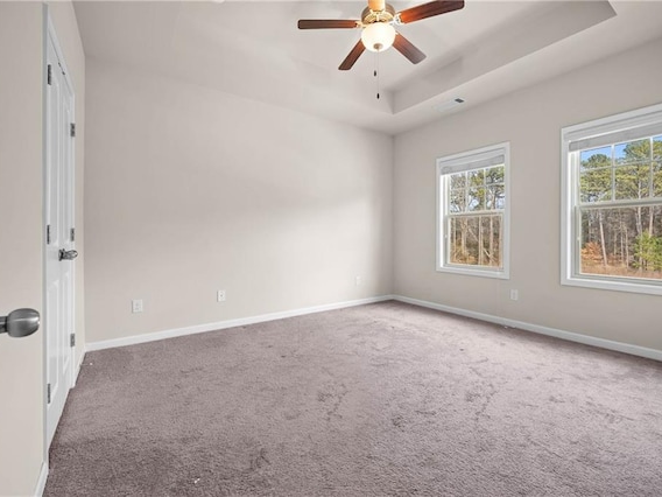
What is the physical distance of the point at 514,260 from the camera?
394cm

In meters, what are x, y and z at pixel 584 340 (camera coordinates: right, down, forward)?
(2.49, 0.90, 3.35)

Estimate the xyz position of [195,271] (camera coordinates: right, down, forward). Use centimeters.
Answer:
(-145, 24, 373)

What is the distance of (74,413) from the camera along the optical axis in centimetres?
208

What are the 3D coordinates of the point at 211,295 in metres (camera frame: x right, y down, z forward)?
(-1.31, 0.52, 3.84)

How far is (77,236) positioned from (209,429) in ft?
6.19

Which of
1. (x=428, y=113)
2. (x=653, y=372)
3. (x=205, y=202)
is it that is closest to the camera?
(x=653, y=372)

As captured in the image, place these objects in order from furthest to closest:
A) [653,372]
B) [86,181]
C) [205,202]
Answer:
[205,202]
[86,181]
[653,372]

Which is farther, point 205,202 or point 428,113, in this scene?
point 428,113

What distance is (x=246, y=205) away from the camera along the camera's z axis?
4080 millimetres

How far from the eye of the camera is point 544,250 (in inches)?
144

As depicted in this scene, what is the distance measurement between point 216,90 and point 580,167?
393 centimetres

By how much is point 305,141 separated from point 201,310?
8.14 ft

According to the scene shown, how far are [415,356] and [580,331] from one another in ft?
5.85

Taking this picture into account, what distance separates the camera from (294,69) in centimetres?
373

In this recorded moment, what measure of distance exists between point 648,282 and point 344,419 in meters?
3.00

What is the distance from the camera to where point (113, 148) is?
3.27 m

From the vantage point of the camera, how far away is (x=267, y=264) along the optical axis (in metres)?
4.25

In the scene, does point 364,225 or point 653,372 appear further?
point 364,225

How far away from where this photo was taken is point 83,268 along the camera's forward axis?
10.00 feet

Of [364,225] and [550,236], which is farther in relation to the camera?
[364,225]

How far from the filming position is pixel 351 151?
16.6 ft

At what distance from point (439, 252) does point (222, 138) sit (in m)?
3.19
